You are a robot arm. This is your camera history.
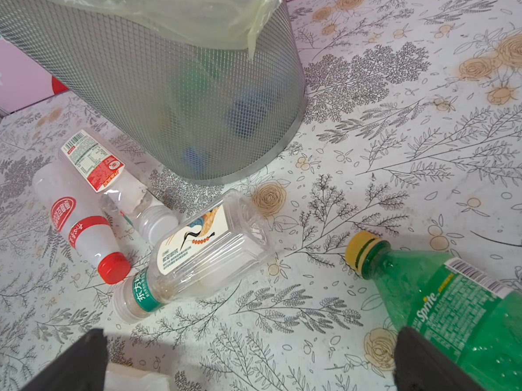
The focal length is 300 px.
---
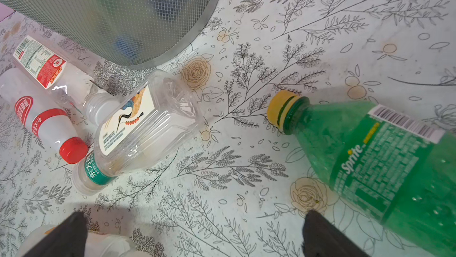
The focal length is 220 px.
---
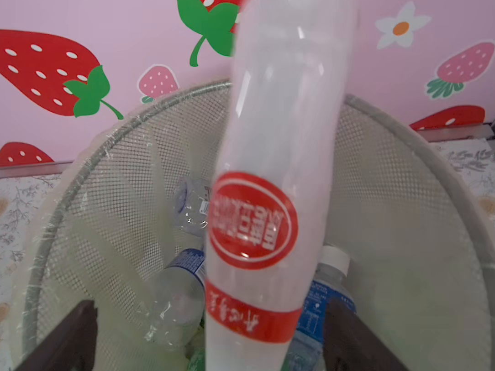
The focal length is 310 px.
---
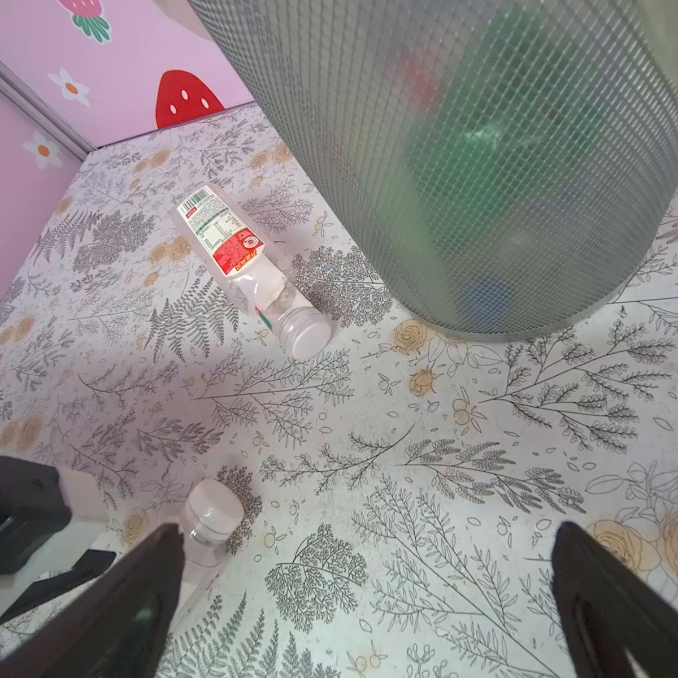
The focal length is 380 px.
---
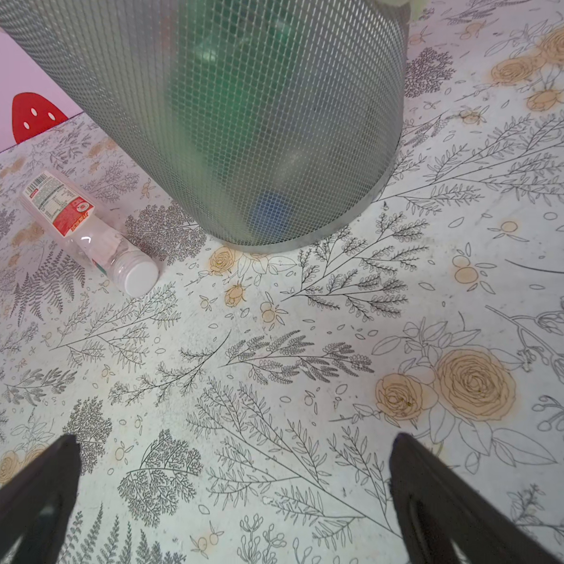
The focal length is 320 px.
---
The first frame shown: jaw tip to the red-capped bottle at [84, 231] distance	32.1 cm
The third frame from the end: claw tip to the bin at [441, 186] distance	16.0 cm
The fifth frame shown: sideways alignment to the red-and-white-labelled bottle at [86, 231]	left by 14.8 cm
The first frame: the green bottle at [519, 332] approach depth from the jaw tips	3.6 cm
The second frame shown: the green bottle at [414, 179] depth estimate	10.9 cm
